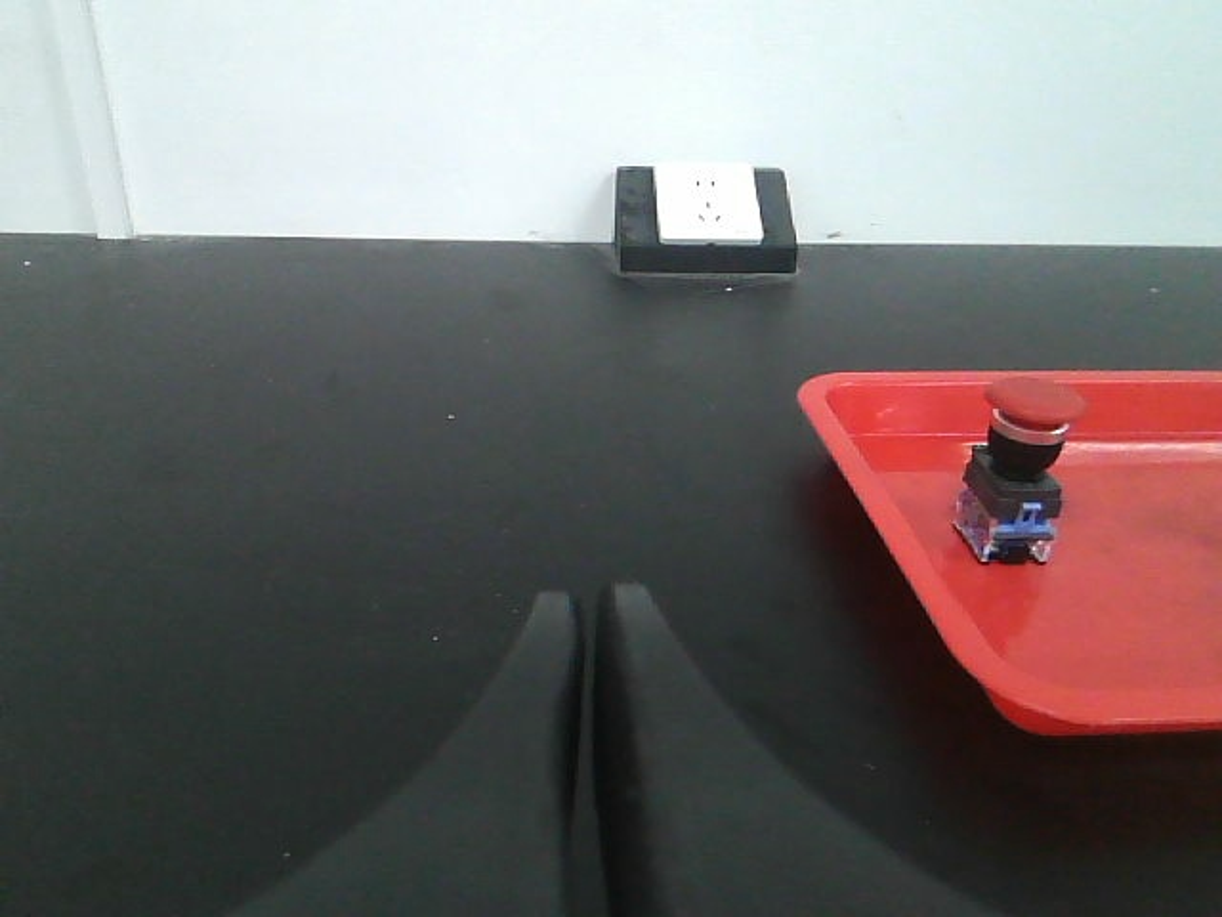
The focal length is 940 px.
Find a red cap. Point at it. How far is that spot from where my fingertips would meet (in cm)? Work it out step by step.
Where the fingertips would meet: pixel (594, 652), depth: about 12.0 cm
Red cap: pixel (1033, 402), depth: about 38.9 cm
Forward = object depth - fingertip depth = 38.9 - 12.0 = 26.9 cm
Right of the fingertips: about 18.0 cm
Down from the fingertips: about -3.6 cm
Distance = sqrt(forward^2 + right^2 + down^2) = sqrt(26.9^2 + 18.0^2 + (-3.6)^2) = 32.6 cm
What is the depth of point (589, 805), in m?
0.297
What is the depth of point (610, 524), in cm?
44.1
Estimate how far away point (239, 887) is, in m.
0.268
